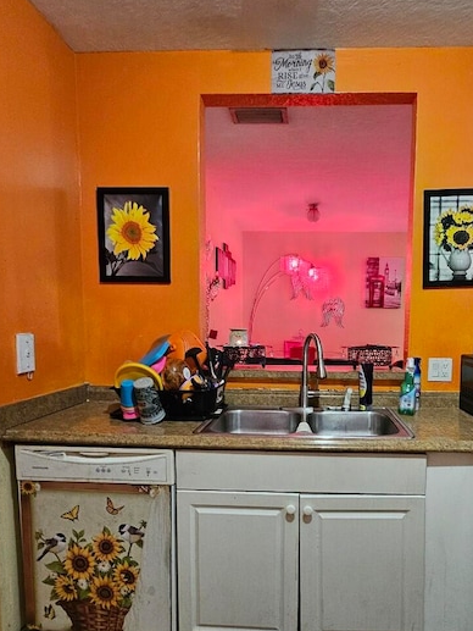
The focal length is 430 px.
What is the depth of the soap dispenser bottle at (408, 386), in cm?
183.9
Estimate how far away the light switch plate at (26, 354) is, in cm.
163.9
